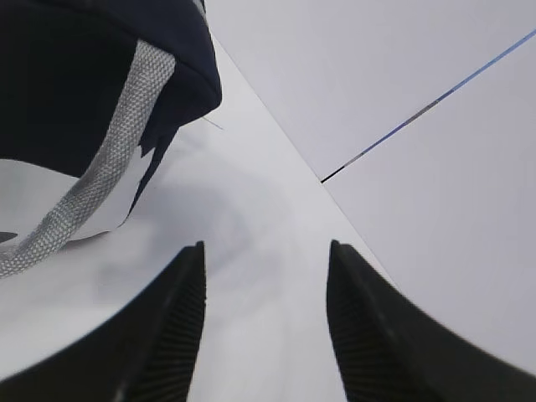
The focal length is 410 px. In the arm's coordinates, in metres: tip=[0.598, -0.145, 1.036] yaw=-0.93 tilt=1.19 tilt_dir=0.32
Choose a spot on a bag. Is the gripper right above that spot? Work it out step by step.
Bag: at (76, 75)
Where the gripper would land: (31, 401)
Error right in the image ~ -0.060 m (measured parallel to the ground, though from here the point appears right of the landing spot)
Error up in the image ~ 0.100 m
Image right, in the arm's axes = (cos(yaw), sin(yaw)) = (cos(-0.93), sin(-0.93)) = (0.598, -0.802)
Image up, in the arm's axes = (-sin(yaw), cos(yaw)) = (0.802, 0.598)
Move = error right * image right + error up * image up = -0.060 * (0.598, -0.802) + 0.100 * (0.802, 0.598) = (0.044, 0.108) m
Target = tip + move = (0.598, -0.145) + (0.044, 0.108) = (0.642, -0.037) m
Length of the move = sqrt(0.044**2 + 0.108**2) = 0.117 m
Lined up (within 0.02 m)? 0.117 >= 0.02, so no
